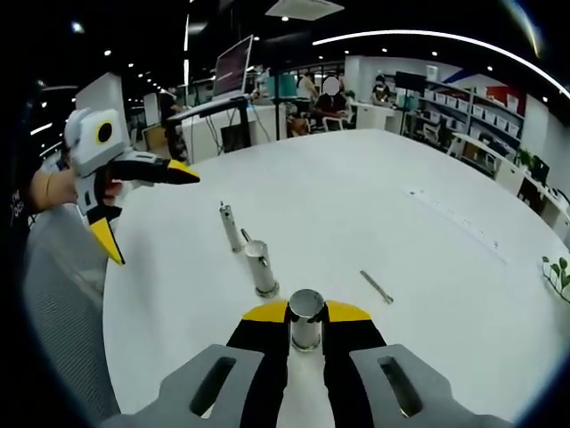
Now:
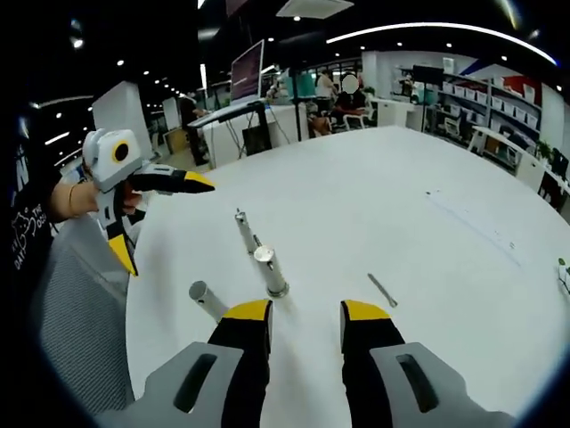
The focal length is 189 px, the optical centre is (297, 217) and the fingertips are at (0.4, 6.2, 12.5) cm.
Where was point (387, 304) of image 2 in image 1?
[381, 300]
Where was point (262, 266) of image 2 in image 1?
[252, 262]
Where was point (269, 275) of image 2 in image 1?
[259, 273]
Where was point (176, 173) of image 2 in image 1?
[159, 161]
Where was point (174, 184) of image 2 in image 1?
[156, 173]
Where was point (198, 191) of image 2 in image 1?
[181, 182]
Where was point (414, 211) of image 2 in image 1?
[400, 210]
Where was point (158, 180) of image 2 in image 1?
[139, 168]
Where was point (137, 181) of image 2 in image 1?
[118, 169]
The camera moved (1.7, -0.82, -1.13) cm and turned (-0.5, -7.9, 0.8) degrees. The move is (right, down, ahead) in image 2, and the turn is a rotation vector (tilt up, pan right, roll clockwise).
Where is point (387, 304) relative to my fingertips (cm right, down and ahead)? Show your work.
Same point in image 1: (381, 300)
Lens distortion: significant, but it mostly cancels in the depth
With the camera's turn undone = (381, 300) rotated by (0.5, 7.9, -0.8) degrees = (415, 303)
Disparity in x = 415 - 387 = 28 px
Pixels from centre = 415 - 297 = 118 px
Depth = (focal length * move right - pixels from centre * move ahead) / disparity = (189 * 1.7 - 118 * (-1.13)) / 28 = (321.3 - (-133.34)) / 28 = 454.64 / 28 = 16.2 cm
Right of the camera: about 9.2 cm
Down from the camera: about 8.8 cm
Offset = (right, down, depth) - fingertips = (9.2, 8.8, 16.2) - (0.4, 6.2, 12.5) = (8.8, 2.6, 3.7) cm
Between the fingers? no
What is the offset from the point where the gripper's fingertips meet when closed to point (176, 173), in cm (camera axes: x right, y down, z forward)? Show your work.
Same point in image 1: (159, 161)
Lens distortion: too large to triangulate
Depth by eye: about 22.2 cm
Right of the camera: about -17.0 cm
Down from the camera: about -6.2 cm
Offset = (right, down, depth) - fingertips = (-17.0, -6.2, 22.2) - (0.4, 6.2, 12.5) = (-17.4, -12.4, 9.7) cm
Between the fingers? no
